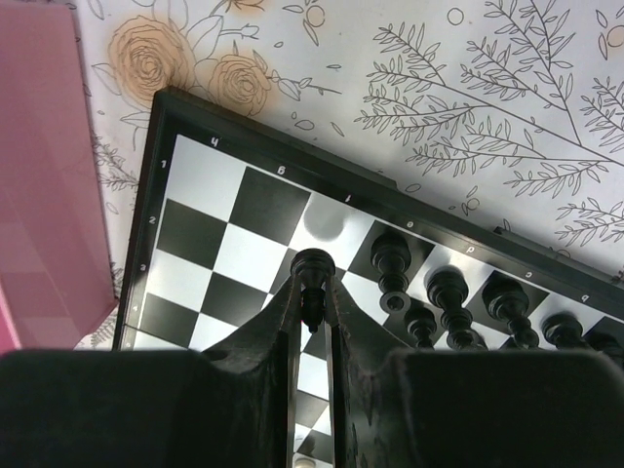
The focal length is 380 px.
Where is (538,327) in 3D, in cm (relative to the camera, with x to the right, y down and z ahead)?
(11.5, 4.6, 19.5)

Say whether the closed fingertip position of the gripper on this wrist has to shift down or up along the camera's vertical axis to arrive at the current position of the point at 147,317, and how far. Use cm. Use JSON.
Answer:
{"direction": "down", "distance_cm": 2.7}

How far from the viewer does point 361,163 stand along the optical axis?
7.13 inches

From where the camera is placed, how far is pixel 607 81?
0.153m

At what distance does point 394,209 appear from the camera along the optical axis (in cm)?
17.2

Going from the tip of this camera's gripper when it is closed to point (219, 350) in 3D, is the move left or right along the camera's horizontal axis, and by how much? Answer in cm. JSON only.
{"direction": "left", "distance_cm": 1.8}

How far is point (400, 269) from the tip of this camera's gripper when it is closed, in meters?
0.045

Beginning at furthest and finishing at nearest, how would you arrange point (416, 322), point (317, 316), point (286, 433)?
1. point (416, 322)
2. point (317, 316)
3. point (286, 433)

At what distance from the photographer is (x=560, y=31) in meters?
0.147

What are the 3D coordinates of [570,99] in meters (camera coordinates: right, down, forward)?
(0.107, -0.058, 0.158)

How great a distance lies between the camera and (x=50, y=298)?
177mm

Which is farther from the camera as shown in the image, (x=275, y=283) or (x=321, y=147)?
(x=275, y=283)

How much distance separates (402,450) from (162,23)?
0.184m

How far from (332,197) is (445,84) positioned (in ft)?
0.221

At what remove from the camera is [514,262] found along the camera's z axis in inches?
7.02

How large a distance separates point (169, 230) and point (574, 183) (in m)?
0.195

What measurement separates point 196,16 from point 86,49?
0.055m

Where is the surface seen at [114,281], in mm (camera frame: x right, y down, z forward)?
(-124, 27, 234)

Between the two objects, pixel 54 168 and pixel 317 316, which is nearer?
pixel 317 316

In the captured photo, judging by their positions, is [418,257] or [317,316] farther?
[418,257]

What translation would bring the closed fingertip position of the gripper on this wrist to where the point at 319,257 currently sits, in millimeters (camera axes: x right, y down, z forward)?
(3, -11, 11)

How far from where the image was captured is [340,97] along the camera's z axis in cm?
16.8

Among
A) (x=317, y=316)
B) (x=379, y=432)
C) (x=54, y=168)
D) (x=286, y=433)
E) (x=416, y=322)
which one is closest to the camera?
(x=379, y=432)

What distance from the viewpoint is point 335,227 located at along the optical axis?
18.0 centimetres

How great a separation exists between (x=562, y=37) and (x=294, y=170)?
0.118 metres

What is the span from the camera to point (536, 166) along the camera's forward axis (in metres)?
0.172

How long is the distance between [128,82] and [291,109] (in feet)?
0.251
